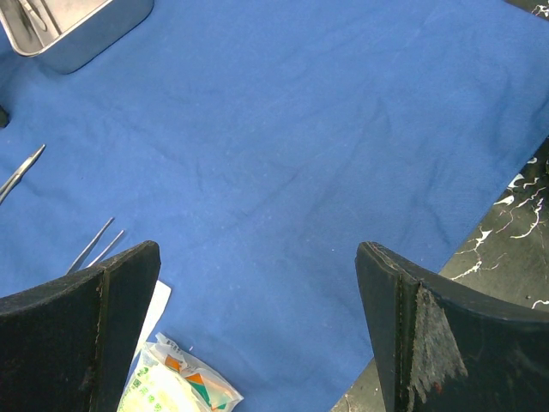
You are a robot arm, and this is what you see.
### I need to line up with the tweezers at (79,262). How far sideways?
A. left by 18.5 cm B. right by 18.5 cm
A

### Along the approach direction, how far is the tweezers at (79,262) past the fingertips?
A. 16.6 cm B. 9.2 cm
B

